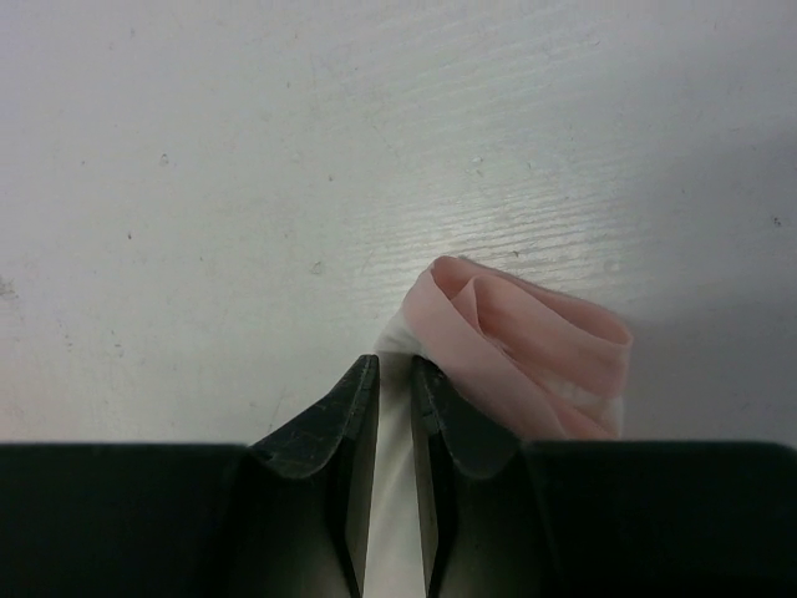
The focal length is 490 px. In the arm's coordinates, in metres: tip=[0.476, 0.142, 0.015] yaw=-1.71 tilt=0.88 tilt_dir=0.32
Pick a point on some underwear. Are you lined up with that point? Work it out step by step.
Underwear: at (537, 338)
Going straight down, the gripper lands at: (394, 355)
Offset right in the image ≈ 0.043 m
Offset up in the image ≈ 0.009 m
Image right, in the arm's axes = (cos(yaw), sin(yaw)) = (cos(-1.71), sin(-1.71)) = (-0.139, -0.990)
Image up, in the arm's axes = (-sin(yaw), cos(yaw)) = (0.990, -0.139)
Move = offset right · image right + offset up · image up = 0.043 · (-0.139, -0.990) + 0.009 · (0.990, -0.139) = (0.003, -0.044) m
Goal = tip + move = (0.476, 0.142) + (0.003, -0.044) = (0.479, 0.098) m
Length of the move = √(0.003² + (-0.044)²) = 0.044 m
Lined up (within 0.02 m)? 0.044 ≥ 0.02, so no
